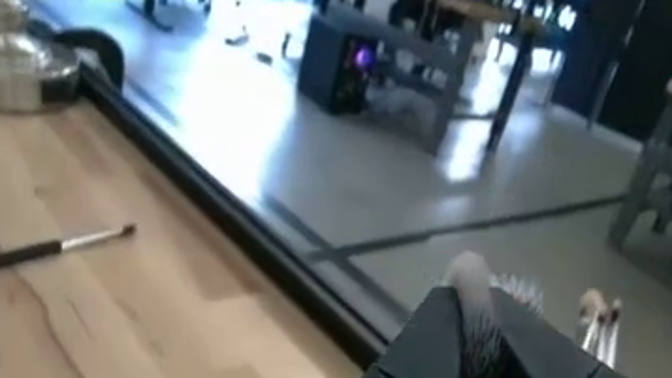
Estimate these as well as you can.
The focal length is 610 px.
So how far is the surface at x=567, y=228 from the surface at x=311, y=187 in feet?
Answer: 4.1 feet
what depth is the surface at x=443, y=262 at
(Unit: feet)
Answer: 7.5 feet
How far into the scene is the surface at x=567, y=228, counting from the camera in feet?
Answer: 9.4 feet
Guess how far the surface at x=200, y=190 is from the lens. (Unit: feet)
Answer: 1.6 feet
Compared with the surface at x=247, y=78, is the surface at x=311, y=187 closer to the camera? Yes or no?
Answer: yes
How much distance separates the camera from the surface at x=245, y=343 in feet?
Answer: 1.1 feet
